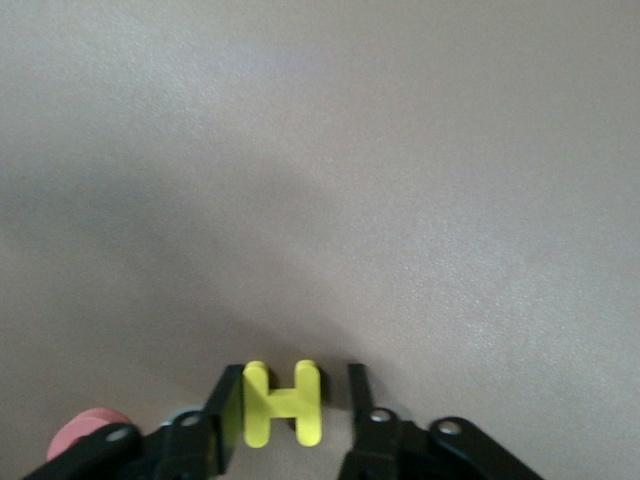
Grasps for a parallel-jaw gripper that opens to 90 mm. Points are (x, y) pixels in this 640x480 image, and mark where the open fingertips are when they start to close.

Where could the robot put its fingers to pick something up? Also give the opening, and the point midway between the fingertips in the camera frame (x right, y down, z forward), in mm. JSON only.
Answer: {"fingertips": [[224, 400], [347, 400]], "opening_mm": 49, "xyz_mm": [-15, 63, 154]}

